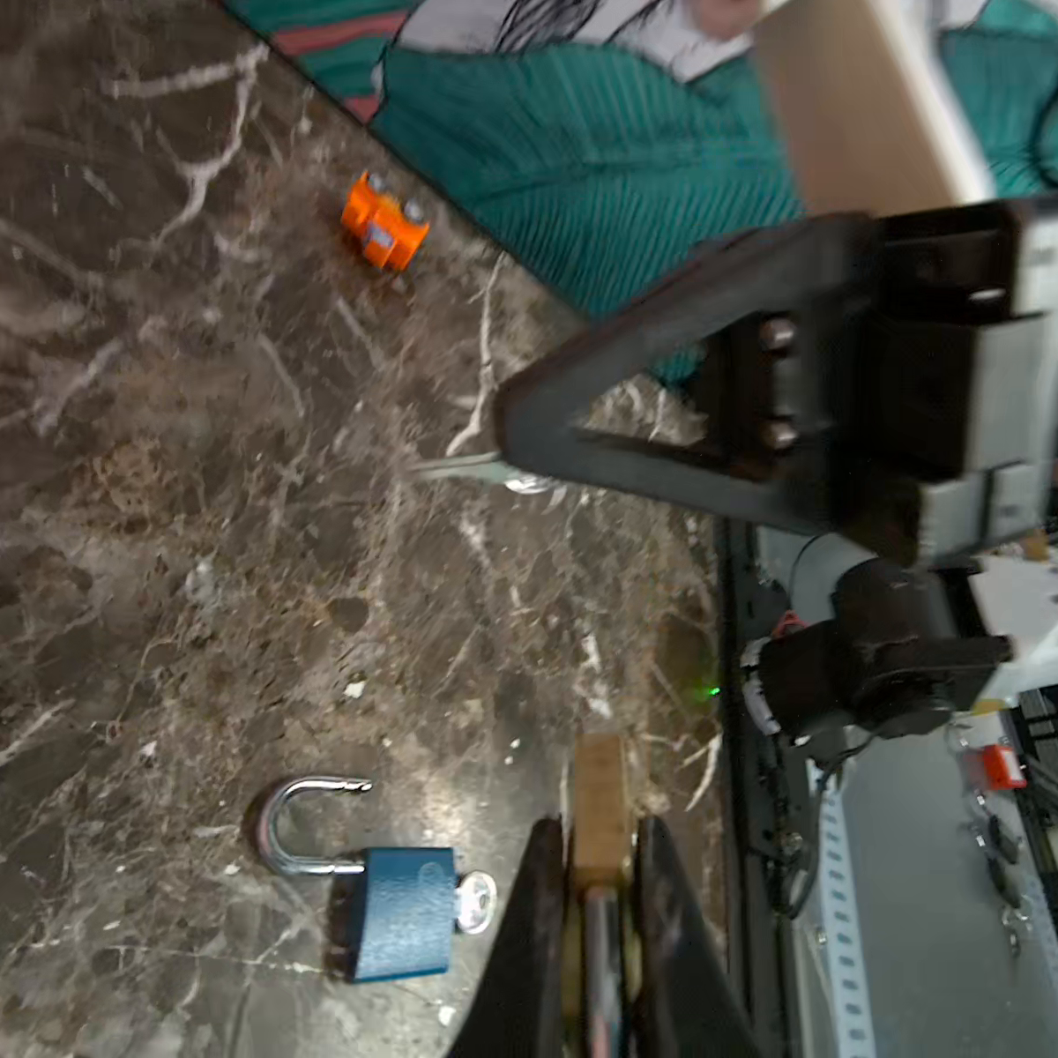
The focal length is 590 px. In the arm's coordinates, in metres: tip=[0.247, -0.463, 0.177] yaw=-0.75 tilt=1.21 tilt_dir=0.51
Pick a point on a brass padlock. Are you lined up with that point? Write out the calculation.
Brass padlock: at (600, 792)
Going straight down, the gripper lands at: (283, 919)
Error right in the image ≈ -0.007 m (as if seen from straight overhead; perspective puts the point's pixel right of the landing spot)
Error up in the image ≈ 0.006 m
Image right, in the arm's axes = (cos(yaw), sin(yaw)) = (cos(-0.75), sin(-0.75)) = (0.732, -0.682)
Image up, in the arm's axes = (-sin(yaw), cos(yaw)) = (0.682, 0.732)
Move = error right · image right + error up · image up = -0.007 · (0.732, -0.682) + 0.006 · (0.682, 0.732) = (-0.001, 0.009) m
Goal = tip + move = (0.247, -0.463) + (-0.001, 0.009) = (0.246, -0.454) m
Distance to move = √((-0.001)² + 0.009²) = 0.009 m
Lined up (within 0.02 m)? 0.009 < 0.02, so yes
